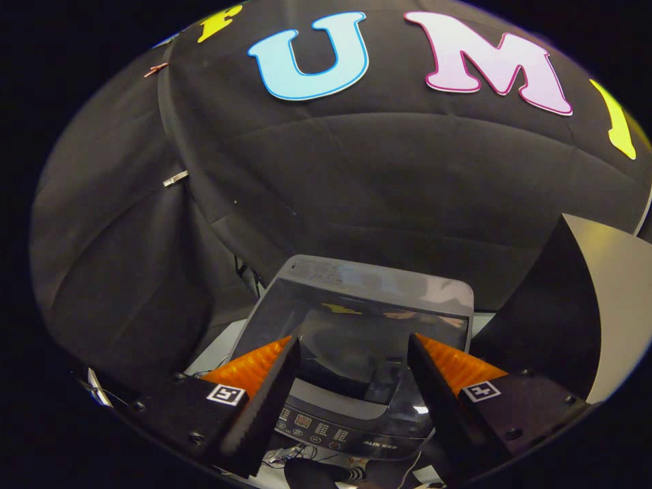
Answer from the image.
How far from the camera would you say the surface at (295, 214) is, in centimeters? 58.6 centimeters.
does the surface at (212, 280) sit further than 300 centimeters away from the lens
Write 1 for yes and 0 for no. 0
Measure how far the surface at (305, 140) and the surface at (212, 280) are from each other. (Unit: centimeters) 101.5 centimeters.
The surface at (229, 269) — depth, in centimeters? 108.3 centimeters.
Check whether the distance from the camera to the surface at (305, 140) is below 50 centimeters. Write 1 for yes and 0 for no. 1
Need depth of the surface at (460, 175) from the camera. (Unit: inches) 12.6 inches.
